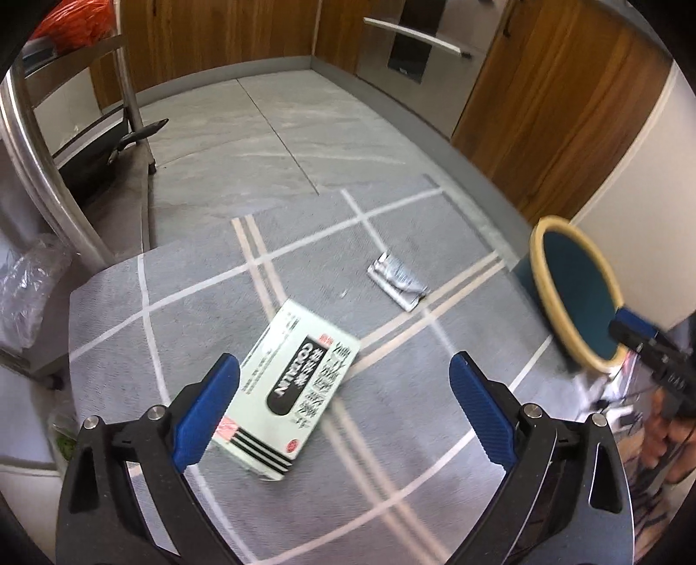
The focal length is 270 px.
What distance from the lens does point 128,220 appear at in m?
0.39

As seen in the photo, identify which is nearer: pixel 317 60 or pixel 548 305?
pixel 548 305

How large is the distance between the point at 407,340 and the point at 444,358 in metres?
0.04

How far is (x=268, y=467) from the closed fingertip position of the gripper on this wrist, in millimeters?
108

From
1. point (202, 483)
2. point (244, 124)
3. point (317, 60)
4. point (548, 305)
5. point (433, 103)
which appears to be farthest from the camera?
point (317, 60)

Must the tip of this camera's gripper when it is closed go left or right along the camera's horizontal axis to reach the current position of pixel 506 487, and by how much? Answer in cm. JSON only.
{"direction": "right", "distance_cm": 3.7}

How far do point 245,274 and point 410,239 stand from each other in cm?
18.0

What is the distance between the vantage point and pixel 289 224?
277 millimetres

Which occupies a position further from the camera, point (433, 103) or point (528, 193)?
point (433, 103)

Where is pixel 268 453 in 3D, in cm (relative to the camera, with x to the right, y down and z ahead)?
(-5.3, 11.7, 15.6)

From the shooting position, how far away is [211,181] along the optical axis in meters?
0.61

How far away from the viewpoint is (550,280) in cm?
25.4

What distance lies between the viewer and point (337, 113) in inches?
34.95

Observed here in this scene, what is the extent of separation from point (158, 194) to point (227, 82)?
0.92 meters

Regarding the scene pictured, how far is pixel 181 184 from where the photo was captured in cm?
59.6

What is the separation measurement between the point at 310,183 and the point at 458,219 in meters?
0.44

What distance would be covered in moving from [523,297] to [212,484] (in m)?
0.37

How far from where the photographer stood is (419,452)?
0.18 metres

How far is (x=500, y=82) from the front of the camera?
442 millimetres

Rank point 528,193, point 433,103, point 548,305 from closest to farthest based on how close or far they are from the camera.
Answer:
point 548,305, point 528,193, point 433,103

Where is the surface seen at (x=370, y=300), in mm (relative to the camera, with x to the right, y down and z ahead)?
(24, 14, 248)

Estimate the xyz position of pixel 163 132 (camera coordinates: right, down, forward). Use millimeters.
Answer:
(-693, -586, 721)

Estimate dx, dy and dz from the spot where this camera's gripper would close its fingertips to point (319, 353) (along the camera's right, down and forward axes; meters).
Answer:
(-0.019, 0.017, 0.069)

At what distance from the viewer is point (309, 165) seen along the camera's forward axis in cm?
68.9

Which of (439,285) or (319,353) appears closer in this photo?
(319,353)

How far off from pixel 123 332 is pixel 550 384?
45.2cm

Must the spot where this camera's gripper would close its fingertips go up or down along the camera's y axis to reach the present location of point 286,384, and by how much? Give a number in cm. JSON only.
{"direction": "down", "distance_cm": 3.7}
